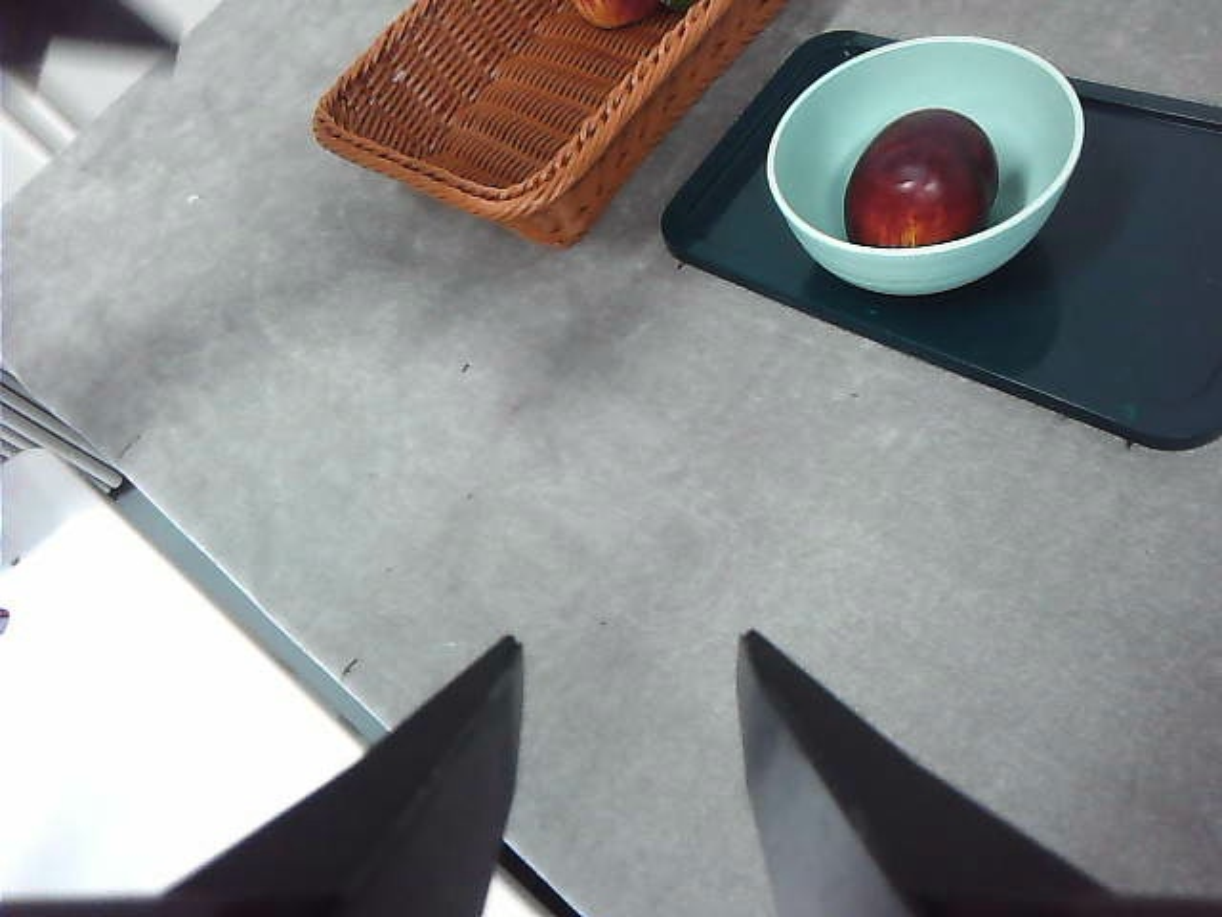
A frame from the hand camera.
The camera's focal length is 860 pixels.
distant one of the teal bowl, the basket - the basket
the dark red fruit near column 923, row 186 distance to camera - 340 mm
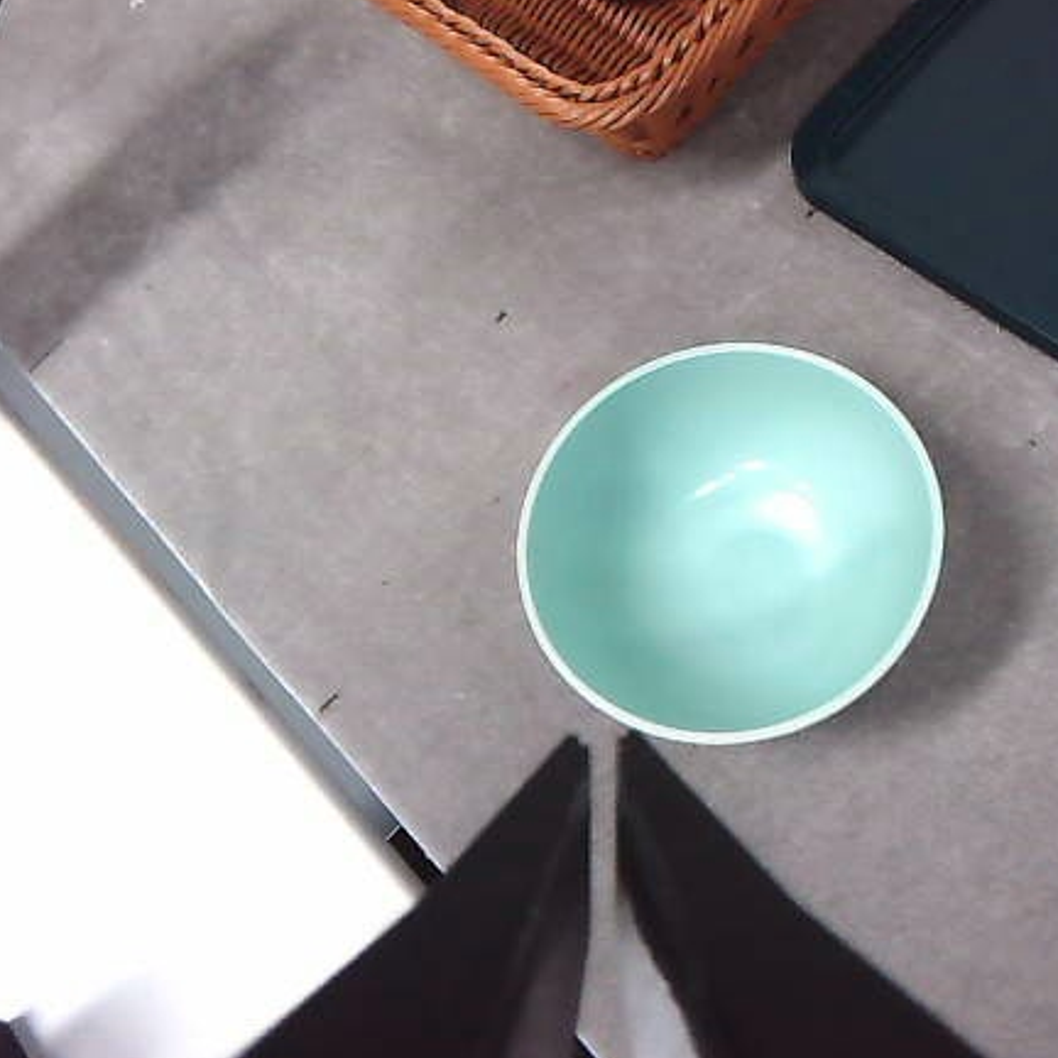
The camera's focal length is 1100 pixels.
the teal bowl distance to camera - 366 mm
